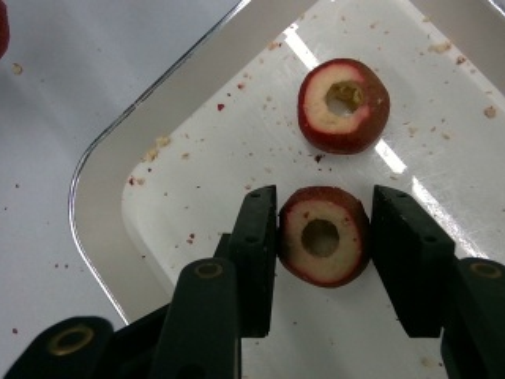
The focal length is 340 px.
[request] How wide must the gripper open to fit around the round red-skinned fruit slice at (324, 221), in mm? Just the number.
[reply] 21
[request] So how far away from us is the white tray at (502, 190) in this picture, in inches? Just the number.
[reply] 4.3
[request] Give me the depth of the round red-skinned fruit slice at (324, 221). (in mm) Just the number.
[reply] 84
